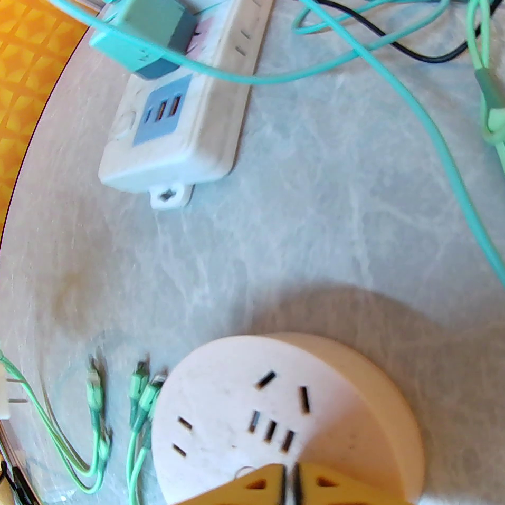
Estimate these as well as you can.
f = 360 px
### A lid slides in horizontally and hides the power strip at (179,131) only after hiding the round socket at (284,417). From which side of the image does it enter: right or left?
Right

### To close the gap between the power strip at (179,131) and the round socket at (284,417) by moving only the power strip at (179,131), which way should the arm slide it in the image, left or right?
Right

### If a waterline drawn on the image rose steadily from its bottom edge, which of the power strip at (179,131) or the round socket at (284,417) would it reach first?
The round socket

